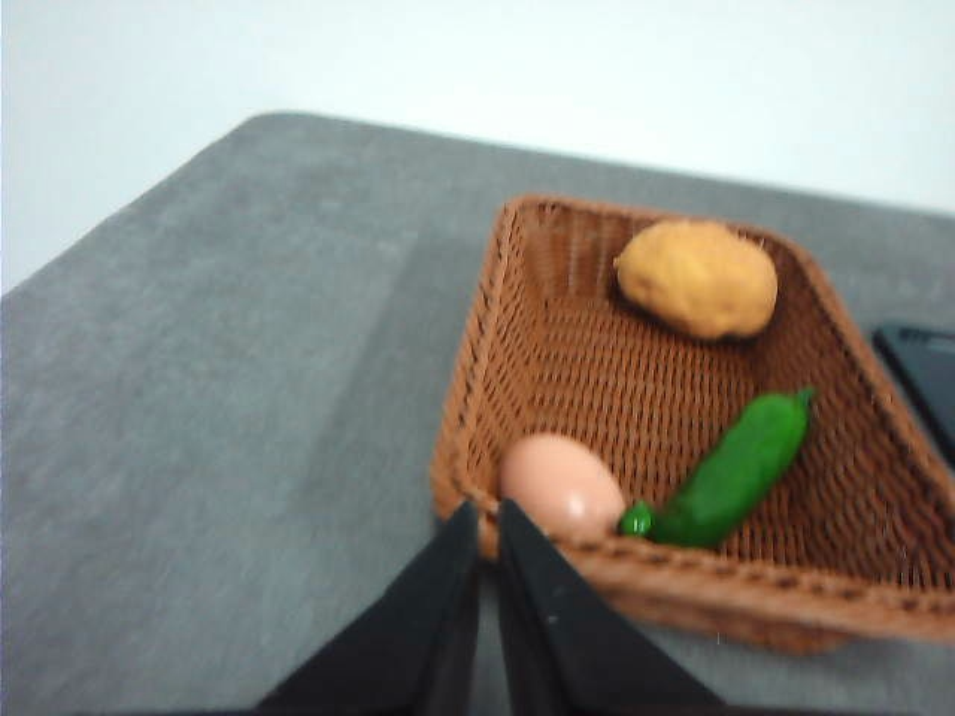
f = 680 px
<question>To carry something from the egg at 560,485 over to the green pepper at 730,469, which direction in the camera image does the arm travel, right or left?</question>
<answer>right</answer>
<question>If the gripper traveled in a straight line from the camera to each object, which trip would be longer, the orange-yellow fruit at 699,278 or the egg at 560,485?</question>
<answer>the orange-yellow fruit</answer>
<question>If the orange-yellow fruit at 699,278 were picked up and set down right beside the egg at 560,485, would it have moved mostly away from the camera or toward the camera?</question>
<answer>toward the camera</answer>
